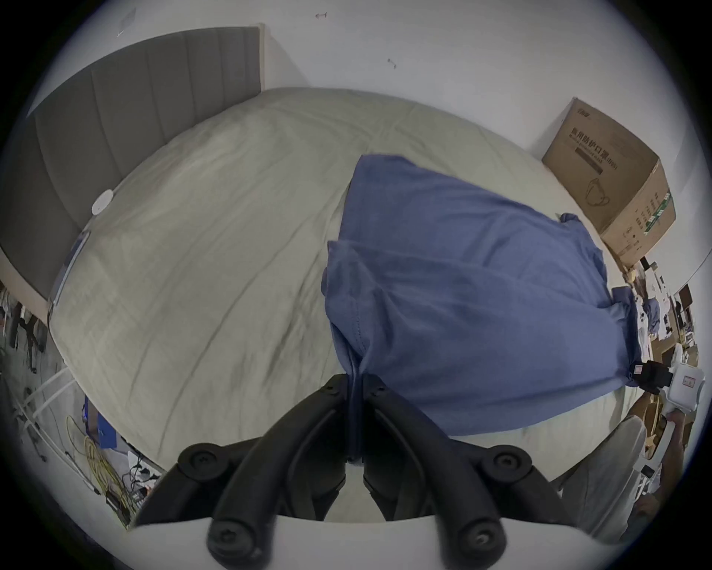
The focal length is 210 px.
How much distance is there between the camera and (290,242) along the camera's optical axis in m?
0.184

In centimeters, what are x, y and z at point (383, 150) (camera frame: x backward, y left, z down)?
(-30.8, -4.6, -23.0)

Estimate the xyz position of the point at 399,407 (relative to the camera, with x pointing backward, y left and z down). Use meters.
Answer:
(-0.076, -0.017, 0.049)

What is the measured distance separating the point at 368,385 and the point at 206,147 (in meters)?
0.473

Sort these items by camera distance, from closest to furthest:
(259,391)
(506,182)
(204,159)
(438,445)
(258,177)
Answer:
(438,445) → (259,391) → (258,177) → (204,159) → (506,182)

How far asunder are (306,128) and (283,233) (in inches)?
11.71

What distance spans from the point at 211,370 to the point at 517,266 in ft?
1.078

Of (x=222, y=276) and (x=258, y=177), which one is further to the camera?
(x=258, y=177)

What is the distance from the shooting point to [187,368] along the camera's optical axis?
0.116m

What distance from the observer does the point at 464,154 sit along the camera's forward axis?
0.376 m

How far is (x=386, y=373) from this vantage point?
132mm

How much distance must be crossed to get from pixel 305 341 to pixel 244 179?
0.228 m

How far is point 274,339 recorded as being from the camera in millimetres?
139

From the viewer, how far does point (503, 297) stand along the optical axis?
0.183 metres

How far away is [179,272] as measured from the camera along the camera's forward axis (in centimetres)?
15.4

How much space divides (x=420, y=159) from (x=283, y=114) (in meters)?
0.362

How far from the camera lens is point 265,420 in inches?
4.35

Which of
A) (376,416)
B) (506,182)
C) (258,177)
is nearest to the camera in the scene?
(376,416)

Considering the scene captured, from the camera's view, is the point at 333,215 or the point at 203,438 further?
the point at 333,215

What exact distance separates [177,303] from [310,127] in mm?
392

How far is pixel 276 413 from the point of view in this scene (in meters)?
0.114

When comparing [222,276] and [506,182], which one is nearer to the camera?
[222,276]

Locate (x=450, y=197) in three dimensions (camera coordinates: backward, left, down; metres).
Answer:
(-0.255, -0.129, -0.121)
